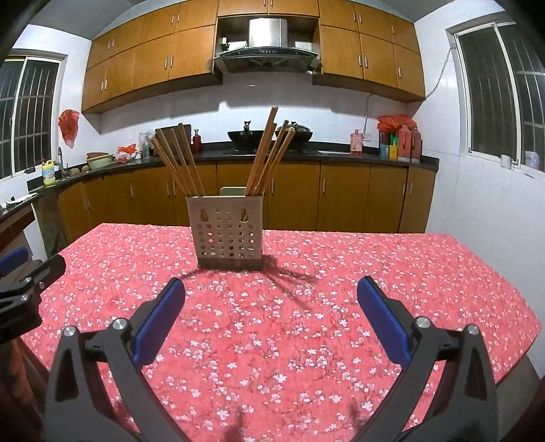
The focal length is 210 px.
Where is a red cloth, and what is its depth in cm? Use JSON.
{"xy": [275, 353], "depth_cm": 21.7}
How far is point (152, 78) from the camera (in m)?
1.315
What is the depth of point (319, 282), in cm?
35.3
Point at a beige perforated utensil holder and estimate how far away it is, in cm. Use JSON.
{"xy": [226, 224], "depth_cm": 35.3}
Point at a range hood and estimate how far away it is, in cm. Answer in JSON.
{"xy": [267, 52], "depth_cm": 124.7}
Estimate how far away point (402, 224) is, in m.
1.644
